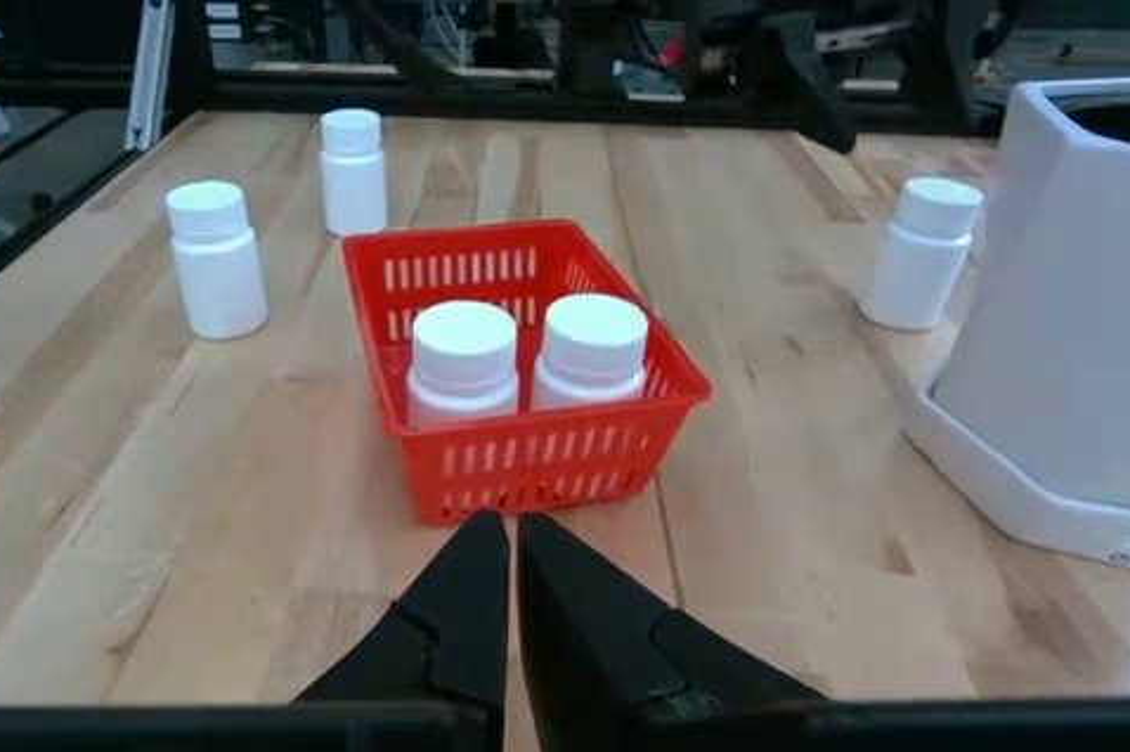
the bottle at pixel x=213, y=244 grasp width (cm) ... 4
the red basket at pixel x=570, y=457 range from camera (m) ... 0.27
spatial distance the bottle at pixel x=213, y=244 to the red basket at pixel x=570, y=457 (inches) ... 8
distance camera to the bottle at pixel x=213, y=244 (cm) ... 36
